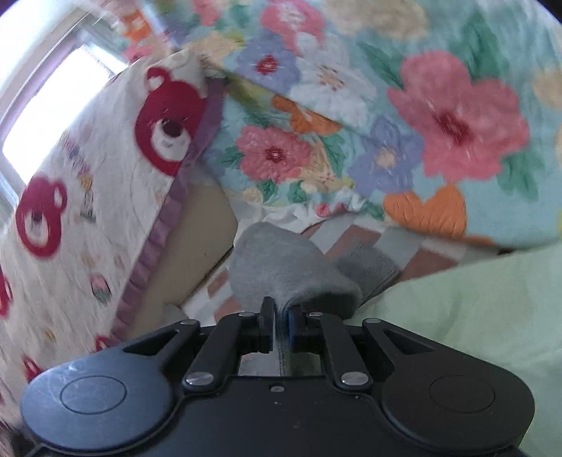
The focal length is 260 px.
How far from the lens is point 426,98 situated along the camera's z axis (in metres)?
0.202

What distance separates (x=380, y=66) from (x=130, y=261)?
0.618m

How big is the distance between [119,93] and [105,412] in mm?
658

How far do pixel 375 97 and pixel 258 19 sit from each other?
270 millimetres

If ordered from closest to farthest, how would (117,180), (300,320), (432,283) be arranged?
(300,320), (432,283), (117,180)

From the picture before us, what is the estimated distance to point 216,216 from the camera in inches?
24.56

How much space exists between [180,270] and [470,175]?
24.25 inches

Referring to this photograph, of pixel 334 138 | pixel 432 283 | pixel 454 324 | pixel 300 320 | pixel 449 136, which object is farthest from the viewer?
pixel 334 138

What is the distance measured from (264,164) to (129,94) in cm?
36.3

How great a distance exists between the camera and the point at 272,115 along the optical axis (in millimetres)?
519

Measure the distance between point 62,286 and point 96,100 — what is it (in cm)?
49.1

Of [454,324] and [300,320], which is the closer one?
[300,320]

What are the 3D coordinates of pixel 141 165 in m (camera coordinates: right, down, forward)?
(-0.306, -0.169, 0.508)

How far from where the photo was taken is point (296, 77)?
37.7 cm

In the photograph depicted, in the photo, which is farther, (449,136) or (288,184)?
(288,184)

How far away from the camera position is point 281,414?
46mm

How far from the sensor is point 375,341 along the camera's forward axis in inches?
2.94

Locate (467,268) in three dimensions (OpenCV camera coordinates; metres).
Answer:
(0.148, 0.021, 0.169)

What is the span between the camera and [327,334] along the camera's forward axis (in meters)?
0.082

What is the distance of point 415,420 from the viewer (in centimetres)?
3.9

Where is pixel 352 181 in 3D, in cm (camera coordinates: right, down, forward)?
(11.1, -9.2, 38.2)

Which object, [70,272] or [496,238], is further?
[70,272]

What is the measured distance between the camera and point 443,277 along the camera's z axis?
0.175m
